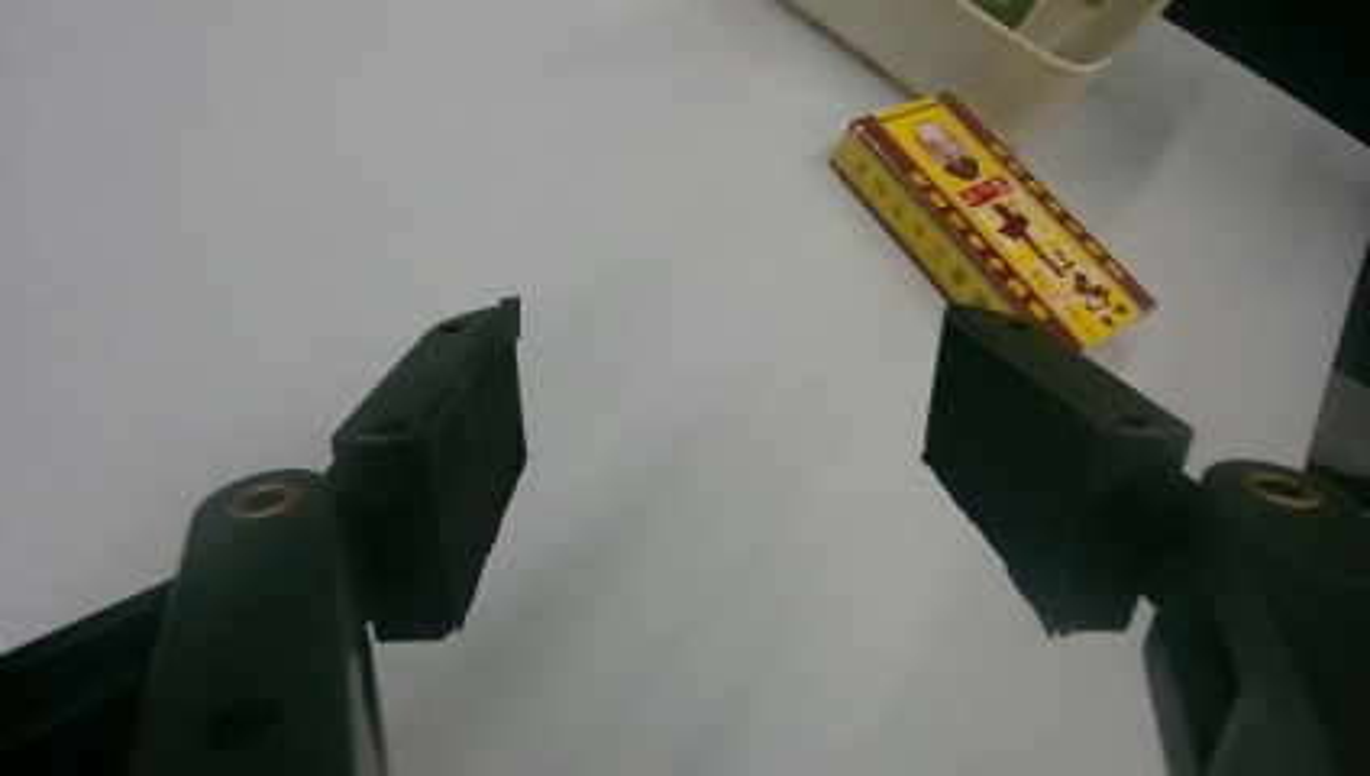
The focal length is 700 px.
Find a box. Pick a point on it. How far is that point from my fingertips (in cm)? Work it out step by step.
Where the fingertips would meet: pixel (716, 358), depth ≈ 10.8 cm
Box: pixel (1009, 257), depth ≈ 25.0 cm
Ahead = object depth - fingertip depth = 25.0 - 10.8 = 14.2 cm
Right of the fingertips ≈ 11.2 cm
Down from the fingertips ≈ -4.3 cm
Total distance = √(ahead² + right² + down²) = √(14.2² + 11.2² + (-4.3)²) = 18.6 cm
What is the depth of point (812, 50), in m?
0.33
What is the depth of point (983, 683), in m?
0.20
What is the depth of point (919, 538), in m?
0.21
